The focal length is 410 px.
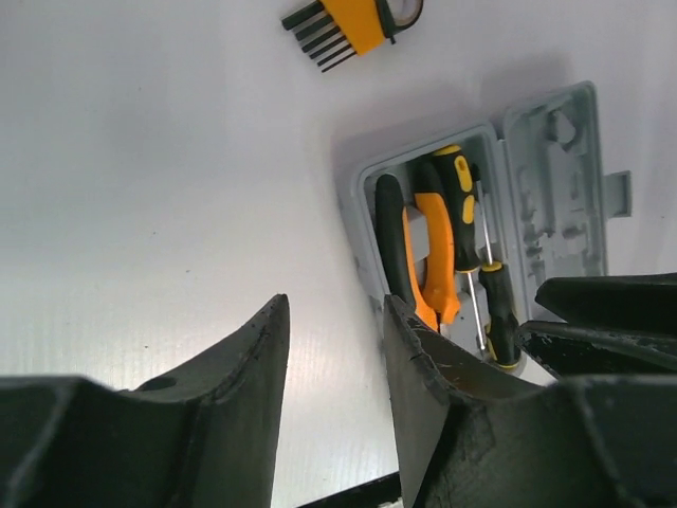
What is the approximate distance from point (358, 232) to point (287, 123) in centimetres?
6.9

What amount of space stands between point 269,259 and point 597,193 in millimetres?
300

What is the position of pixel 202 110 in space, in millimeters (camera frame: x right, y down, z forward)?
(-66, -68, 194)

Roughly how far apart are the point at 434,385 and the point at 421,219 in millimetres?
189

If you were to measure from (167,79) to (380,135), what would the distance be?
4.79 inches

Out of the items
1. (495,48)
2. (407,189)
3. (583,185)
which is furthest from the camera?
(583,185)

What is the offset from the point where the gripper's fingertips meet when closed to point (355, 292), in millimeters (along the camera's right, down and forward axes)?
(11, 5, 107)

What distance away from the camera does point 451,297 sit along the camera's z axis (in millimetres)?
264

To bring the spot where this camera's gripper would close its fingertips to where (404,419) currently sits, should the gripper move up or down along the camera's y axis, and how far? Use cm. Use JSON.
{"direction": "down", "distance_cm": 2.0}

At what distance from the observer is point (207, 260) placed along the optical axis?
206 millimetres

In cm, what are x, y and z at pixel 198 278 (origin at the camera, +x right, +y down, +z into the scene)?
(-7.1, 1.2, 20.4)

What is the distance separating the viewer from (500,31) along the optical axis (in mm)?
293

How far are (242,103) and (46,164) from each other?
90 mm

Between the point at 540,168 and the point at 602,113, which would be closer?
the point at 540,168

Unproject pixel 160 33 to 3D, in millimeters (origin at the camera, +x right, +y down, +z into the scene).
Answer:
(-80, -98, 181)

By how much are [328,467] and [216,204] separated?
0.594ft

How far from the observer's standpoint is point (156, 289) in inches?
7.65

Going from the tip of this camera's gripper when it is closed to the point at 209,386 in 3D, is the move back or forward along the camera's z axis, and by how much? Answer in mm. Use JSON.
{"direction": "back", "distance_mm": 79}

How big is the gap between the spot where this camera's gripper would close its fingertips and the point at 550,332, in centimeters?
8.1

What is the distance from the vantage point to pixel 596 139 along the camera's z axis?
1.122 ft

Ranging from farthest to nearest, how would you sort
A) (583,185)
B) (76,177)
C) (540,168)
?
(583,185) → (540,168) → (76,177)

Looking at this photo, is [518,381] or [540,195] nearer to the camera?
[518,381]

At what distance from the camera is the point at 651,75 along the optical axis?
16.40 inches

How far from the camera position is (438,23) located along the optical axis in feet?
0.861

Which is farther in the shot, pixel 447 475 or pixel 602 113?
pixel 602 113

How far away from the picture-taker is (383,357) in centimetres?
27.5

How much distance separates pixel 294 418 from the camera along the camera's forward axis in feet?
0.805
